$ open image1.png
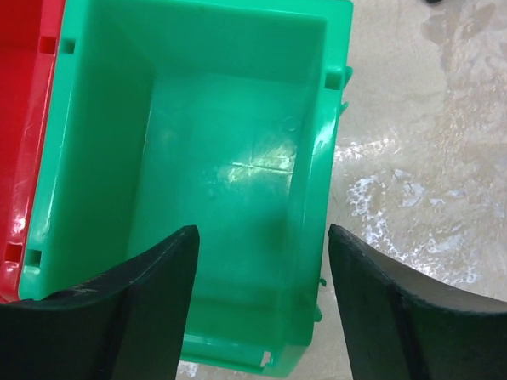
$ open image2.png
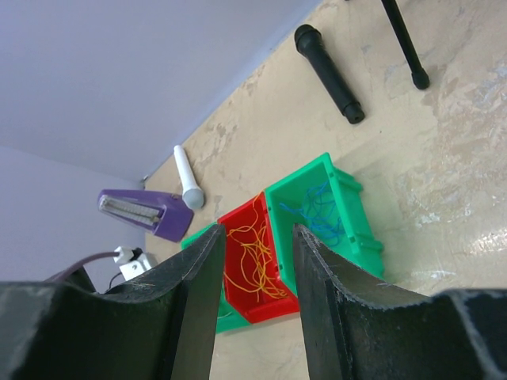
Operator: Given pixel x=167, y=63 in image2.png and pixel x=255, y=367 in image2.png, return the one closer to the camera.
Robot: pixel x=255, y=367 in image2.png
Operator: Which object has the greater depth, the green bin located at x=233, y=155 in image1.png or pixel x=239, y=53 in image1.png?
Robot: the green bin located at x=233, y=155 in image1.png
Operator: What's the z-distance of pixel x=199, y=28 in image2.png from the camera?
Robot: 65.0 cm
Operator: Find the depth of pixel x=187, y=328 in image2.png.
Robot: 7.8 cm
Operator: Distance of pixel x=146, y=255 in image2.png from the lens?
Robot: 41.8 cm
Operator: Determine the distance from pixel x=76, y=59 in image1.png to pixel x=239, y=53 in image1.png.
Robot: 7.8 cm
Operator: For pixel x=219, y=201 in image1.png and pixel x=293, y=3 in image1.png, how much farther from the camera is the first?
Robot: 7.5 cm
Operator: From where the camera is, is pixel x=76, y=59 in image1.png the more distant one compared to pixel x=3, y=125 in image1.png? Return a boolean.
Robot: false
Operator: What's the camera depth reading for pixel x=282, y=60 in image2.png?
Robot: 64.8 cm
